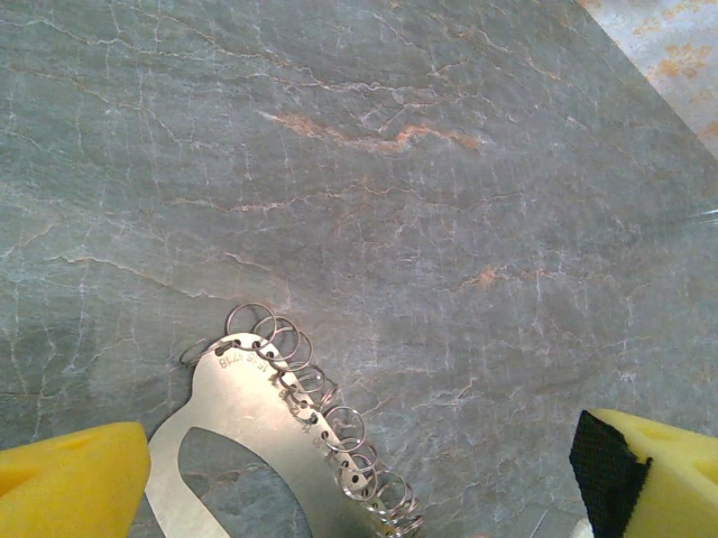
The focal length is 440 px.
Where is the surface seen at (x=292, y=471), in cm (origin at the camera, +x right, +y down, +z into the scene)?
(-3.0, 9.7, 21.2)

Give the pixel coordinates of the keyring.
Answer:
[252,448]

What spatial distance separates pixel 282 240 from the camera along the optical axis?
0.745 ft

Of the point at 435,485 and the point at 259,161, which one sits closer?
the point at 259,161

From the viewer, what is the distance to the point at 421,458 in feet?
0.842

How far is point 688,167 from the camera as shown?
1.859ft

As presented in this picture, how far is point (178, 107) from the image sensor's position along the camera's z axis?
207 mm

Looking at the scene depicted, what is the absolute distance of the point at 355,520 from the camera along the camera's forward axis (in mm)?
227

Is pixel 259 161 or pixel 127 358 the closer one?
pixel 127 358

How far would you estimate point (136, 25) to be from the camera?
0.201 meters

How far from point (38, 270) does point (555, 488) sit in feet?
1.147

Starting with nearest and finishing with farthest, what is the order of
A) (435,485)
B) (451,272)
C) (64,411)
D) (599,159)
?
(64,411) → (435,485) → (451,272) → (599,159)

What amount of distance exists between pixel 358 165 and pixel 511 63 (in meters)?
0.203

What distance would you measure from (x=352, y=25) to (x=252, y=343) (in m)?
0.207

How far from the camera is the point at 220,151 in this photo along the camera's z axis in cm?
21.5

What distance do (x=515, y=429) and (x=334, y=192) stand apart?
8.14 inches

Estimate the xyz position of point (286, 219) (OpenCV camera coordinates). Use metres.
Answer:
(-0.035, -0.027, 0.231)

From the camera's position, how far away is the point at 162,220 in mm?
196
